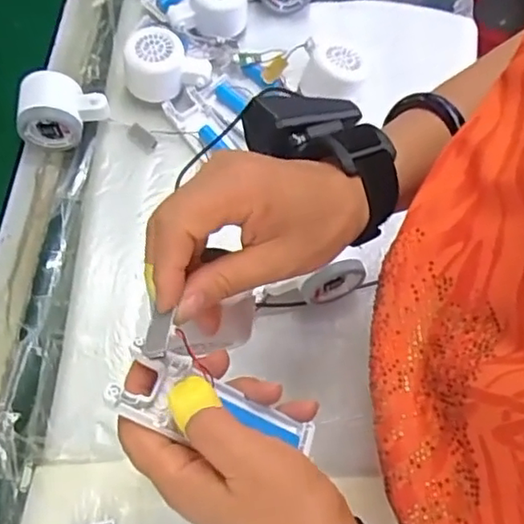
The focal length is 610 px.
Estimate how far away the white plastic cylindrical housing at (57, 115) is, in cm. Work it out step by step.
Endpoints: (16, 110), (110, 110)
Real size ~ 9.1 cm
Apparent size = 110 - 16 = 94 px
Distance from the camera = focal length * real size / apparent size = 610 * 9.1 / 94 = 59.1 cm
